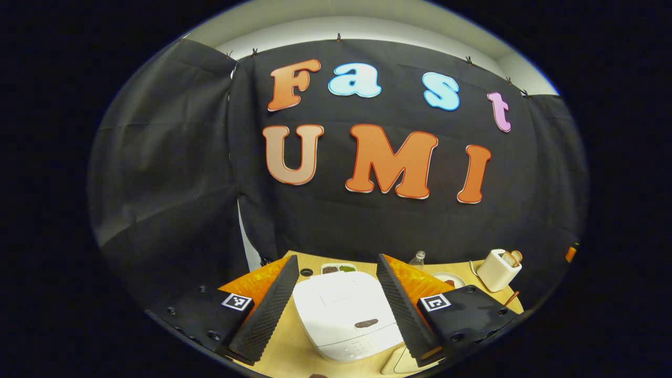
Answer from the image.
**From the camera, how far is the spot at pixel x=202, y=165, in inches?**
23.6 inches

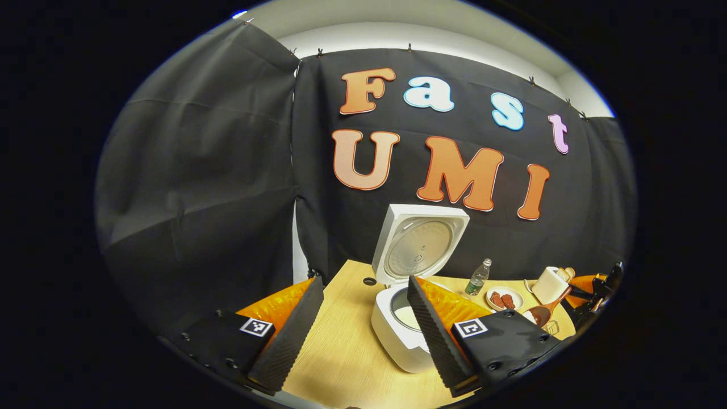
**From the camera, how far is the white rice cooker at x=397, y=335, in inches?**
11.0 inches

